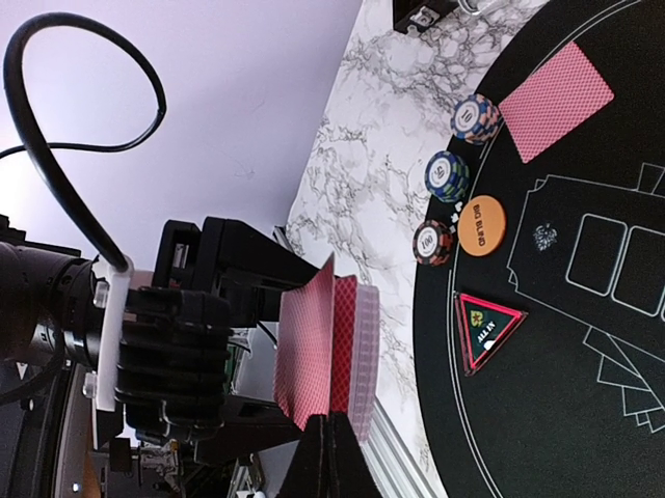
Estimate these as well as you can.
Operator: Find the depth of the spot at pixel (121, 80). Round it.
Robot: 51 cm
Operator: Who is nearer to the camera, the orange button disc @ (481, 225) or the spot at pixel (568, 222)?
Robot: the spot at pixel (568, 222)
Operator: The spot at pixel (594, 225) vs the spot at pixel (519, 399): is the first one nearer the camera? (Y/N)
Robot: Y
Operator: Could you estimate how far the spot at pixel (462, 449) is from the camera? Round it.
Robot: 24 cm
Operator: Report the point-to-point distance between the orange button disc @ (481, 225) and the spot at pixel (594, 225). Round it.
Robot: 10 cm
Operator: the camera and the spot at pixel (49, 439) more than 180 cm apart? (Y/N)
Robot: Y
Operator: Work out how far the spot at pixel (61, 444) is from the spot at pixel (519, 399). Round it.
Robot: 469 cm
